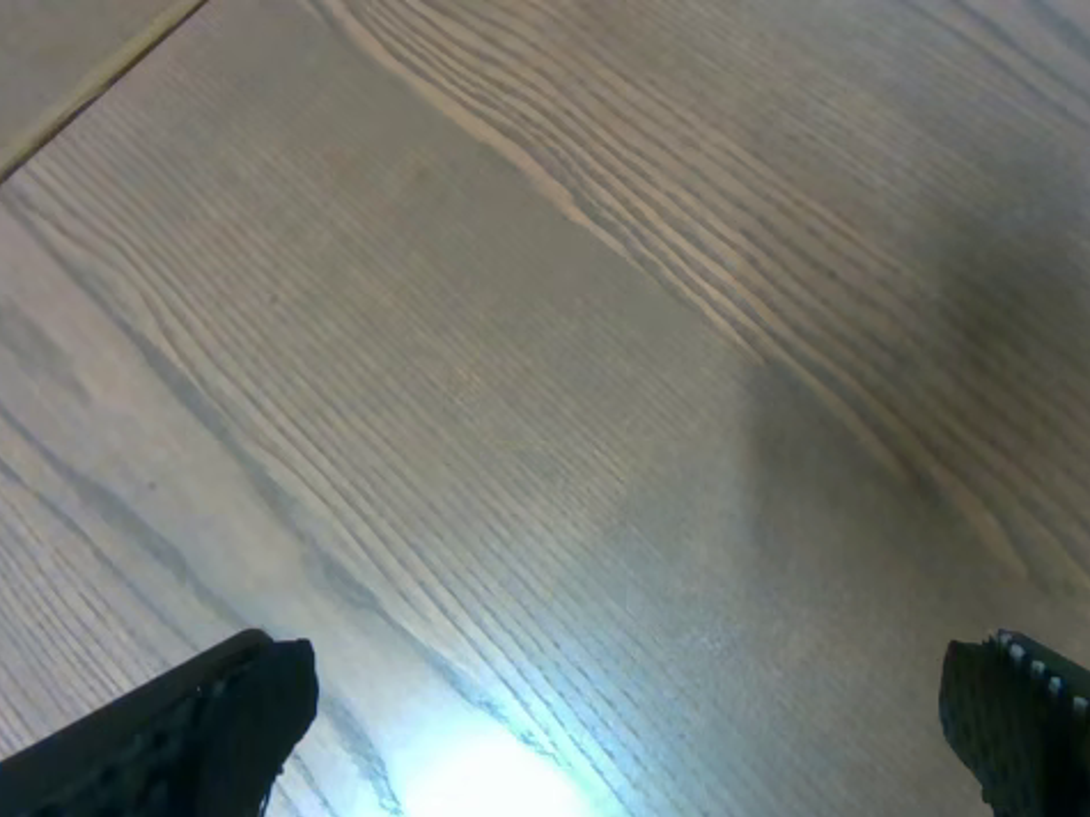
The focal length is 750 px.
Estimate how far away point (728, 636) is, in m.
0.307
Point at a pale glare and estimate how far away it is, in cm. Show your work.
Pixel: (492, 783)
Opposite edges: (418, 779), (567, 779)
Size in the image = 567 - 418 = 149 px
Actual size: about 6.2 cm
Depth = focal length * actual size / size in the image = 750 * 6.2 / 149 = 31.2 cm
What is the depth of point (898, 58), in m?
0.368
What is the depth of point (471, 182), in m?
0.371
